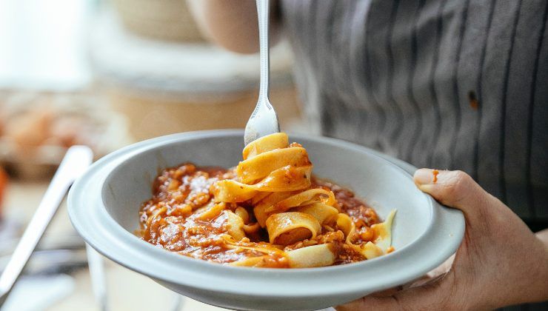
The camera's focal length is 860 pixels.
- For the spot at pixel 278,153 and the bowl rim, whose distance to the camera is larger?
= spot at pixel 278,153
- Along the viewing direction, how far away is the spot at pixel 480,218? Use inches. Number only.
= 23.4
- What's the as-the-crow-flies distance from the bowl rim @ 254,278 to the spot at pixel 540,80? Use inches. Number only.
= 12.1
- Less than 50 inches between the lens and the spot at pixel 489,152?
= Yes.
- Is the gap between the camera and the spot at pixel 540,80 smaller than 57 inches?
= Yes.
